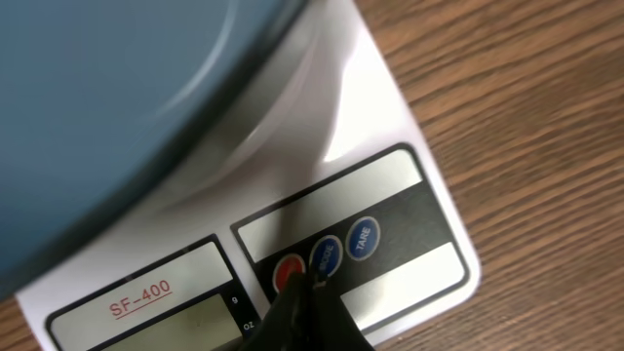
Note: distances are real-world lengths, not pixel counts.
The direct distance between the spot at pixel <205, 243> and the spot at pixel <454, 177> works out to 10.0cm.
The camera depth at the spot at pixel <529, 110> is 12.9cm.
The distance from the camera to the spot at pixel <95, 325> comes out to 11.1cm.
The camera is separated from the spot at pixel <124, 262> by 11.0cm.
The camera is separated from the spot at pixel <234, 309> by 11.1cm.
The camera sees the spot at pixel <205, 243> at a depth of 11.0cm.
